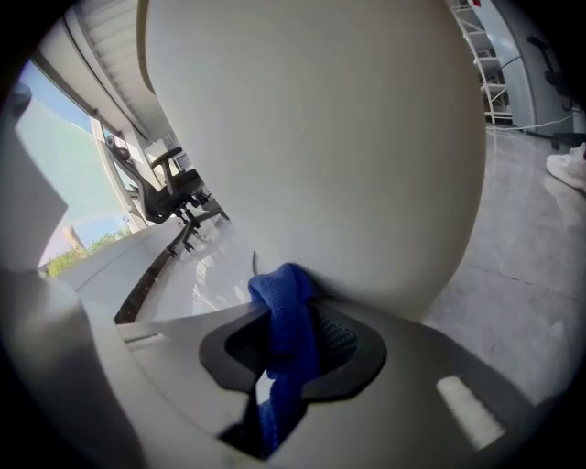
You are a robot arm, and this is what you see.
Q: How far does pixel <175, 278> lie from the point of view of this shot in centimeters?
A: 52.2 centimeters.
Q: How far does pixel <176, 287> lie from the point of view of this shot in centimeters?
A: 45.0 centimeters.
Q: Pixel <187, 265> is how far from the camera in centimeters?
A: 59.7 centimeters.
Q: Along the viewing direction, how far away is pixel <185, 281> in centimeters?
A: 45.2 centimeters.
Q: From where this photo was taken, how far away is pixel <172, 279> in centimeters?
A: 53.0 centimeters.
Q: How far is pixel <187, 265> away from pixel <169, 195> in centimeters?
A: 49.7 centimeters.
